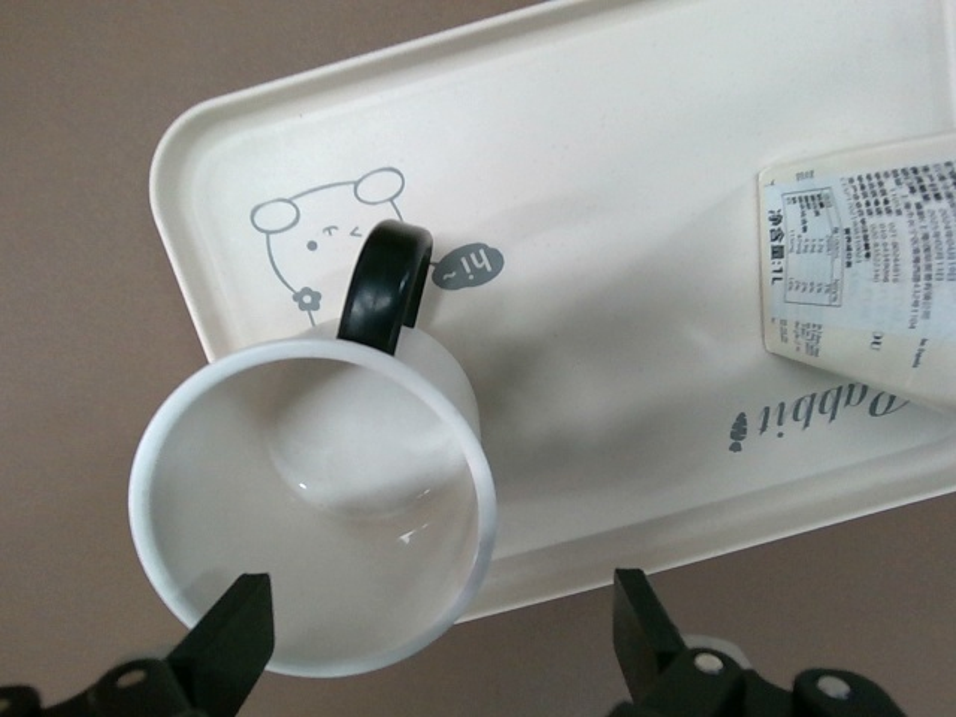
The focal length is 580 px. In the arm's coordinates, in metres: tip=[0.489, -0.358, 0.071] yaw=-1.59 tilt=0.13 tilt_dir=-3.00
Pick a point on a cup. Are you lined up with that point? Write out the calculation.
Cup: at (311, 516)
Going straight down, the gripper lands at: (446, 583)
Gap right in the picture ~ -0.051 m
Gap up in the picture ~ -0.001 m
Picture right, in the arm's axes = (cos(yaw), sin(yaw)) = (cos(-1.59), sin(-1.59)) = (-0.019, -1.000)
Picture up, in the arm's axes = (-sin(yaw), cos(yaw)) = (1.000, -0.019)
Move = gap right * picture right + gap up * picture up = -0.051 * (-0.019, -1.000) + (-0.001) * (1.000, -0.019) = (0.000, 0.051) m
New position = tip + move = (0.489, -0.358) + (0.000, 0.051) = (0.489, -0.307) m
Length of the move = sqrt(0.000**2 + 0.051**2) = 0.051 m
Lined up (within 0.02 m)? 0.051 >= 0.02, so no
